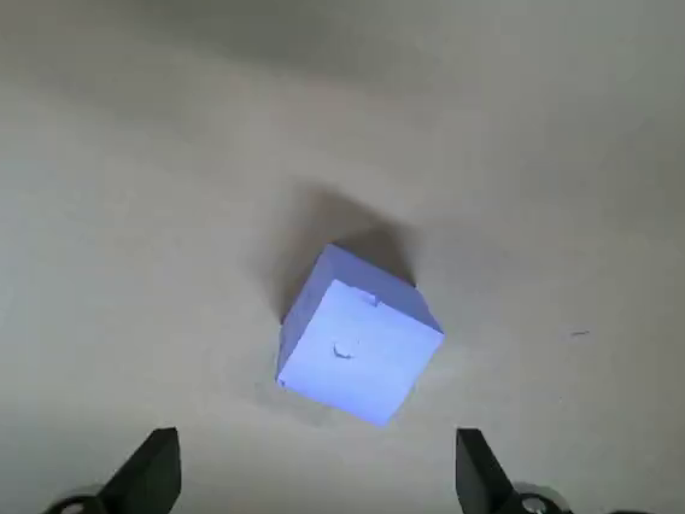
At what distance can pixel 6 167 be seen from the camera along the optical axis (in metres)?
0.238

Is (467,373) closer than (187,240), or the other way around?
(187,240)

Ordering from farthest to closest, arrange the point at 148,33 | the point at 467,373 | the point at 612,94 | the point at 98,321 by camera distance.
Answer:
the point at 467,373 > the point at 98,321 > the point at 612,94 > the point at 148,33

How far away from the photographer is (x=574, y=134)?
25.1 centimetres

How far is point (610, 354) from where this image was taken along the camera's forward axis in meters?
0.293

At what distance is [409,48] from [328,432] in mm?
230

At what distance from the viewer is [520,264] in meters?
0.271

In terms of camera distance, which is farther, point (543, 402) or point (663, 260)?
point (543, 402)

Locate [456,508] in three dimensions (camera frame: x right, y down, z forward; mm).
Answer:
(80, 178, 322)

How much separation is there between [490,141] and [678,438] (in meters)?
0.253

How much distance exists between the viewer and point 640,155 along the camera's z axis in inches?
10.10

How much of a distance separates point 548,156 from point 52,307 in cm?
28.7

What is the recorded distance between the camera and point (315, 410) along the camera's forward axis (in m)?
0.292

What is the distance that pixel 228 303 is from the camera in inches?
10.53

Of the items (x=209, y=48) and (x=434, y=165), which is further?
(x=434, y=165)

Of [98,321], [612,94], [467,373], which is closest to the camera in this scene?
[612,94]

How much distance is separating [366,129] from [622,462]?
0.952 ft

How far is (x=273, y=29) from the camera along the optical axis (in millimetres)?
228

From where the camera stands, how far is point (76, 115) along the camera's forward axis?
0.233 meters

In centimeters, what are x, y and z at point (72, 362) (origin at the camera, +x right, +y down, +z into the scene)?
(-15.8, 6.2, 27.2)

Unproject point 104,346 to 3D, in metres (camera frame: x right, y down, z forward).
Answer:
(-0.139, 0.052, 0.271)

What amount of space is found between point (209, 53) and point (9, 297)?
0.569 feet

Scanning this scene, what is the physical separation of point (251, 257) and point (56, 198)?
0.344 feet
